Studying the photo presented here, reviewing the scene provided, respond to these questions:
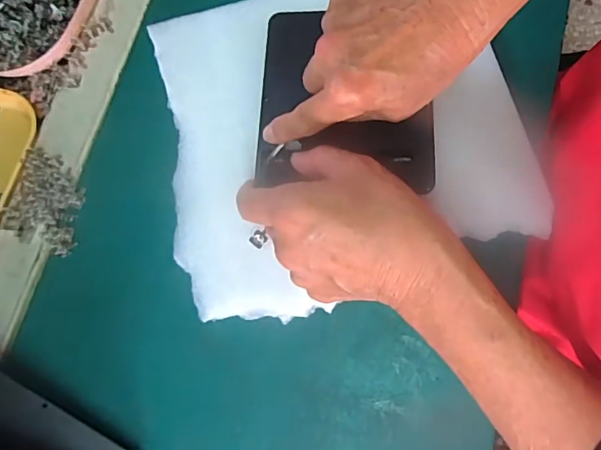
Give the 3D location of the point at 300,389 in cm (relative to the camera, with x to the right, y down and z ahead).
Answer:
(0.3, 9.8, 31.9)

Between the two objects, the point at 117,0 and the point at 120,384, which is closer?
the point at 120,384

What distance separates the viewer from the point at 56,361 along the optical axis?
0.336m

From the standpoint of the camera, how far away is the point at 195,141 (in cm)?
33.9

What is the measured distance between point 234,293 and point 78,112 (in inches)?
6.74

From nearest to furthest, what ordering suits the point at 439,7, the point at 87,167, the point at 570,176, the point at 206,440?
the point at 439,7 < the point at 570,176 < the point at 206,440 < the point at 87,167

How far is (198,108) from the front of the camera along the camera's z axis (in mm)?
340

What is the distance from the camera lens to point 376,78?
0.804ft

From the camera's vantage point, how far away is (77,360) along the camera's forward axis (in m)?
0.334

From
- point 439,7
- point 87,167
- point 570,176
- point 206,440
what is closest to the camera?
point 439,7

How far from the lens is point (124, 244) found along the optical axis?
1.130 feet

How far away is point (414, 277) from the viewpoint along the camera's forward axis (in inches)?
9.83

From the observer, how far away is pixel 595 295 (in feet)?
0.774

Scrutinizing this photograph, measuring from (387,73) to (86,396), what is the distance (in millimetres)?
258

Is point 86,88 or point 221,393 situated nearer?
point 221,393

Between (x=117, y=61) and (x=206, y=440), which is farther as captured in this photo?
(x=117, y=61)

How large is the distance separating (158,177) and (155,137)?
0.029 m

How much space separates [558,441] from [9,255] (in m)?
0.338

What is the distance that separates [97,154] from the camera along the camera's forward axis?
35.9 cm

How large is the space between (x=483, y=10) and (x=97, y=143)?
10.57 inches

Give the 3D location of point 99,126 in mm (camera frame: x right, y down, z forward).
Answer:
(-136, -70, 363)

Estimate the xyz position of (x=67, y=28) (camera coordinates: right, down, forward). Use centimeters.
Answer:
(-16.2, -14.1, 36.5)

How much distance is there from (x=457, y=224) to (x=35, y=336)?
10.56 inches
